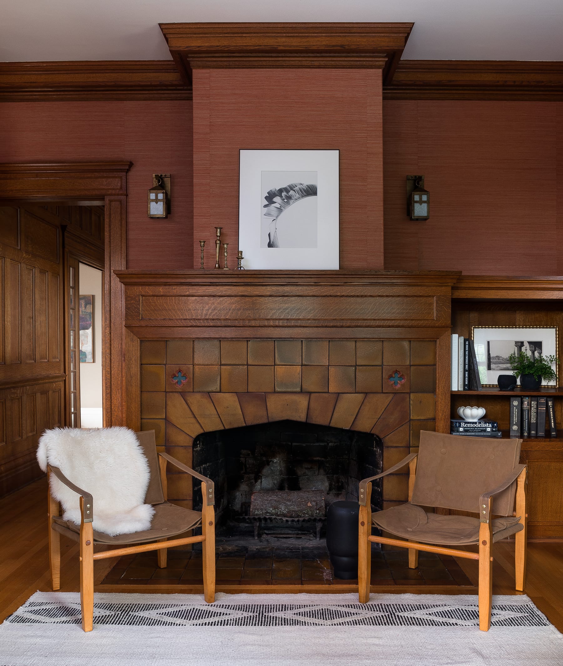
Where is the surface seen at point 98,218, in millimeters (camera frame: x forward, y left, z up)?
(6508, 2232, 1399)

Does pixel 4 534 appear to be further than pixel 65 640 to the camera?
Yes

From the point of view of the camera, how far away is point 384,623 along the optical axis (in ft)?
7.49

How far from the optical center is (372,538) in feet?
8.21

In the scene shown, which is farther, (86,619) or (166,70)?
(166,70)

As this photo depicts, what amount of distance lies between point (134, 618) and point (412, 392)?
73.1 inches

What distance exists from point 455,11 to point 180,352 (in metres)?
2.44

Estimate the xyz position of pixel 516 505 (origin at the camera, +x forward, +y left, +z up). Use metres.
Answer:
(2.61, -1.15, -0.84)

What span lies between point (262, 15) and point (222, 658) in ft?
10.3

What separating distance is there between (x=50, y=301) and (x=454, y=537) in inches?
172

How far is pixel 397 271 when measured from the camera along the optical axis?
3000 millimetres

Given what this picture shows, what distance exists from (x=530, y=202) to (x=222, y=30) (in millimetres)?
2295

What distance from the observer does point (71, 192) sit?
12.0 feet

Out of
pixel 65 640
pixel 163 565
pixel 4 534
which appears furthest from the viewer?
pixel 4 534

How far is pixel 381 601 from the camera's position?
8.16 ft

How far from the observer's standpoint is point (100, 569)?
2.84 metres

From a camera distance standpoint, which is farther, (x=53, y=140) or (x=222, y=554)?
(x=53, y=140)

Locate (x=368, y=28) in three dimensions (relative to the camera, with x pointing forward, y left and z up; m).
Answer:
(3.07, -0.50, 1.75)

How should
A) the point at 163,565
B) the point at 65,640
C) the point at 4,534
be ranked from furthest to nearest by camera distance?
1. the point at 4,534
2. the point at 163,565
3. the point at 65,640

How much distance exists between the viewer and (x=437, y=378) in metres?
3.13

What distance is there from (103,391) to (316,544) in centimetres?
179

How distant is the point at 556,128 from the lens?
366 cm

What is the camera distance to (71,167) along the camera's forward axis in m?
3.61
